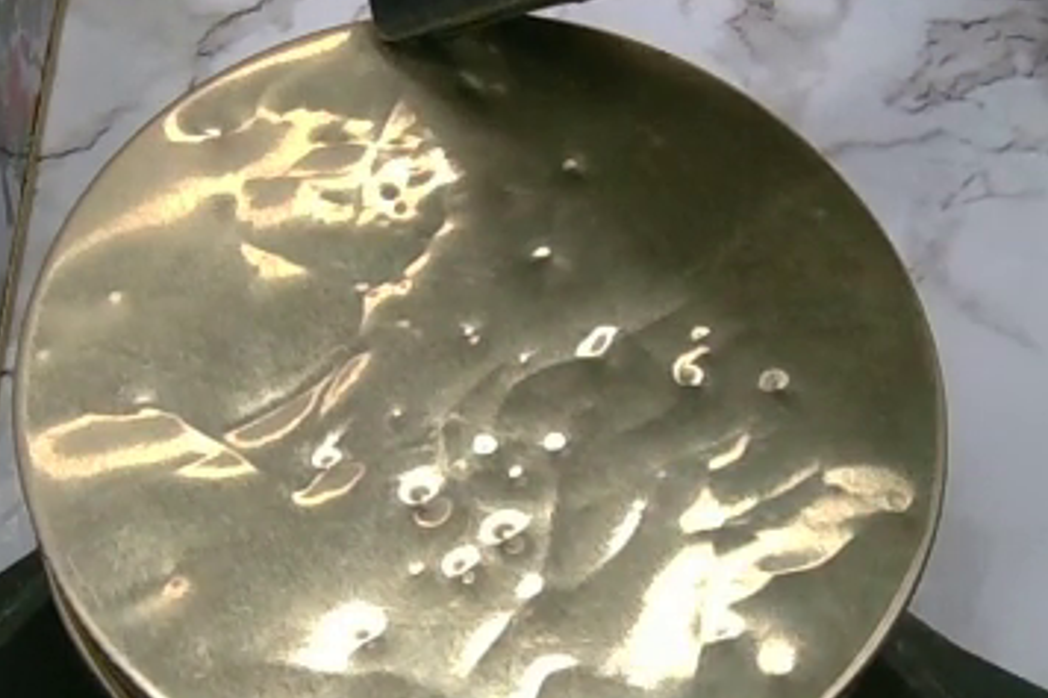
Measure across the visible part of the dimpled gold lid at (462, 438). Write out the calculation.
True size ≈ 7.8 cm
Edge pixels: (23, 454), (941, 422)
Apparent size = sqrt((941 - 23)^2 + (454 - 422)^2) = 919 px
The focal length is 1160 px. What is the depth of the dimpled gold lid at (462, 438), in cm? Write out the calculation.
Distance = focal length * true size / apparent size = 1160 * 7.8 / 919 = 9.8 cm
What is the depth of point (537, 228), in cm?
10.7
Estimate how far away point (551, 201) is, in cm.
10.8
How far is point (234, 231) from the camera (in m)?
0.104
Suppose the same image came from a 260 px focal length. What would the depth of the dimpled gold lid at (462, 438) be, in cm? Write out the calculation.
Distance = focal length * true size / apparent size = 260 * 7.8 / 919 = 2.2 cm
